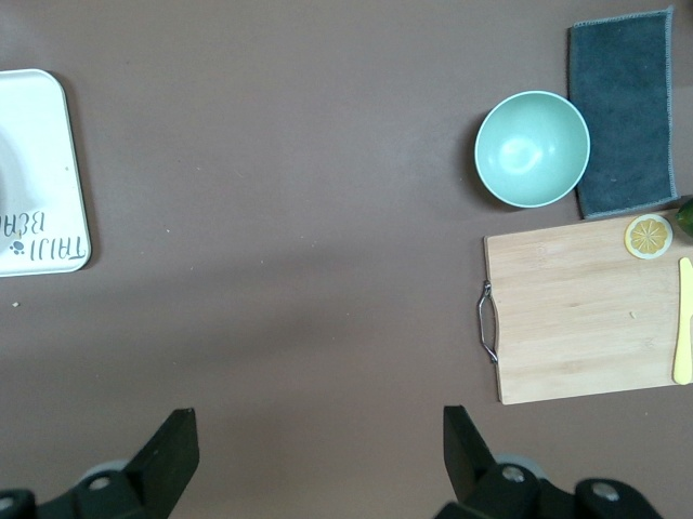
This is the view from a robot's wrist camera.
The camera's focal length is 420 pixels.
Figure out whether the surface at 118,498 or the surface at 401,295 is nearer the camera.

The surface at 118,498 is the nearer one.

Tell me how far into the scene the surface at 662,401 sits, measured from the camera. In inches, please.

It's roughly 22.7 inches from the lens.

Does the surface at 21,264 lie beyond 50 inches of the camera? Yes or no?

No.

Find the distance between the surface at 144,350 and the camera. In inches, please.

Somewhere near 23.3 inches.

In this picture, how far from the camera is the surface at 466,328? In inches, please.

Roughly 22.5 inches from the viewpoint.

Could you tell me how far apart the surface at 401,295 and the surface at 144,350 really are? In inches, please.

Roughly 14.6 inches.

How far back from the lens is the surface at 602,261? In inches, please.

Roughly 21.3 inches from the viewpoint.

